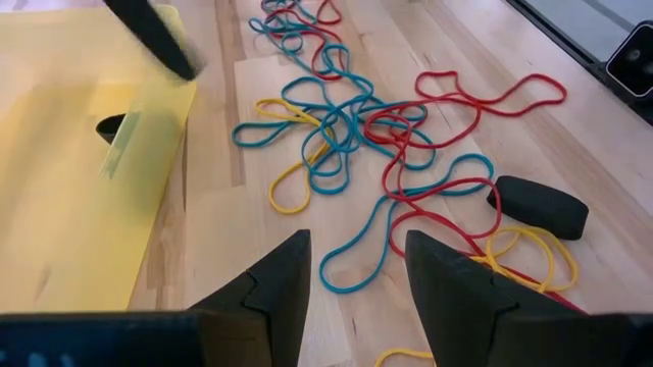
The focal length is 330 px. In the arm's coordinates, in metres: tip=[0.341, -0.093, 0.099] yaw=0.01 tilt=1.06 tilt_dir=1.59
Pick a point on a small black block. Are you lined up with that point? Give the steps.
Small black block: at (543, 207)
Going straight down, the gripper lands at: (351, 331)
Gap right in the picture ≈ 0.120 m
Gap up in the picture ≈ 0.066 m
Picture right, in the arm's axes = (cos(yaw), sin(yaw)) = (cos(0.01), sin(0.01)) = (1.000, 0.010)
Picture up, in the arm's axes = (-sin(yaw), cos(yaw)) = (-0.010, 1.000)
Move = gap right × picture right + gap up × picture up = 0.120 × (1.000, 0.010) + 0.066 × (-0.010, 1.000) = (0.119, 0.067) m
Goal = tip + move = (0.341, -0.093) + (0.119, 0.067) = (0.460, -0.026) m
Length of the move = √(0.119² + 0.067²) = 0.137 m
Lined up (within 0.02 m)? 0.137 ≥ 0.02, so no
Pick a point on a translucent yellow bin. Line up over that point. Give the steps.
Translucent yellow bin: at (83, 185)
Going straight down, the gripper lands at: (351, 331)
Gap right in the picture ≈ -0.196 m
Gap up in the picture ≈ 0.103 m
Picture right, in the arm's axes = (cos(yaw), sin(yaw)) = (cos(0.01), sin(0.01)) = (1.000, 0.010)
Picture up, in the arm's axes = (-sin(yaw), cos(yaw)) = (-0.010, 1.000)
Move = gap right × picture right + gap up × picture up = -0.196 × (1.000, 0.010) + 0.103 × (-0.010, 1.000) = (-0.197, 0.101) m
Goal = tip + move = (0.341, -0.093) + (-0.197, 0.101) = (0.144, 0.008) m
Length of the move = √((-0.197)² + 0.101²) = 0.221 m
Lined up before moving (within 0.02 m)? 0.221 ≥ 0.02, so no
